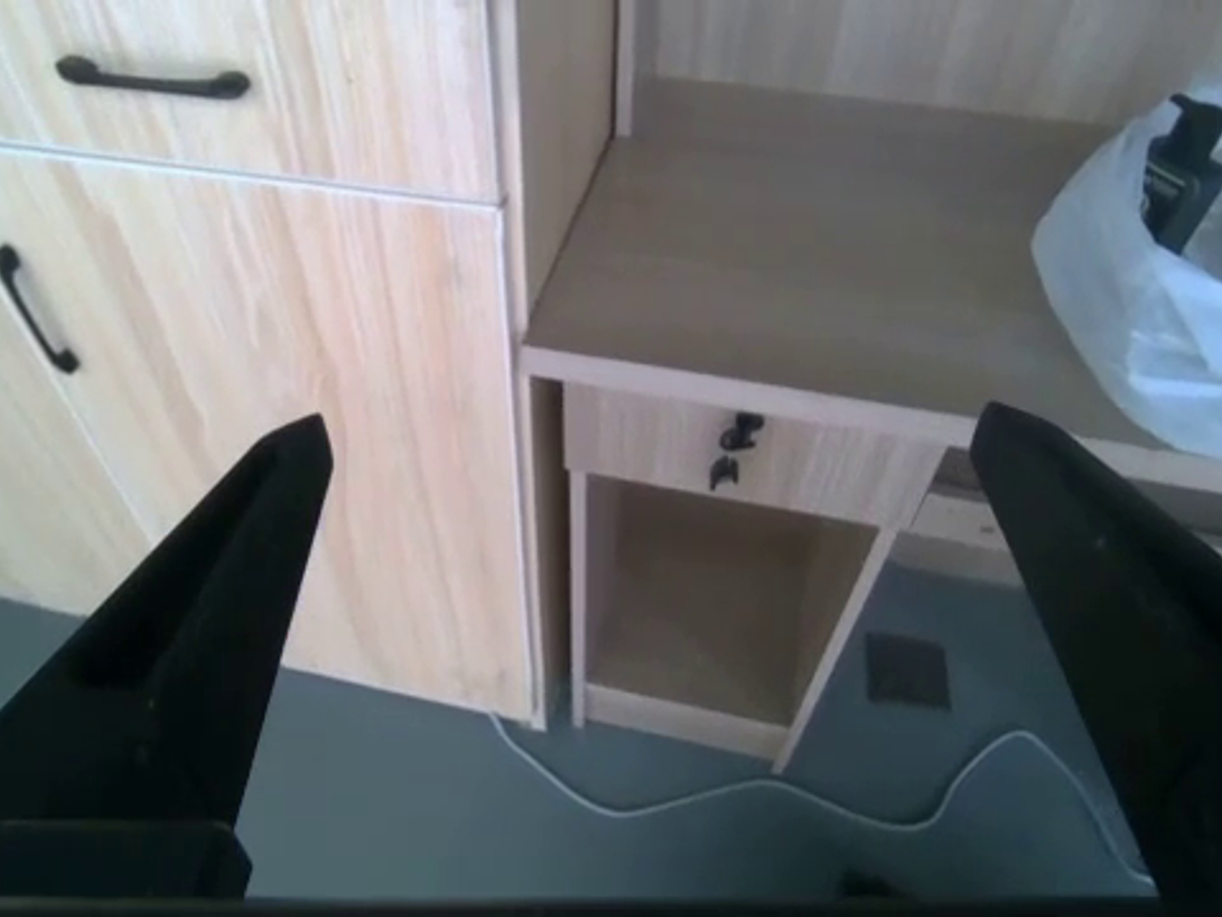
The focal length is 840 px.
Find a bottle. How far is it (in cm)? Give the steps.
Position in the image: (1185, 179)
Opposite edges: (1148, 157), (1220, 190)
Size in the image = √((1220 − 1148)² + (190 − 157)²) = 79 px
Real size ≈ 5.2 cm
Distance = focal length × real size ÷ size in the image = 840 × 5.2 ÷ 79 = 55.3 cm
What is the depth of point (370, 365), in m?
0.637
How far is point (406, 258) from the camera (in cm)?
56.1
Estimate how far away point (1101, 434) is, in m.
0.546
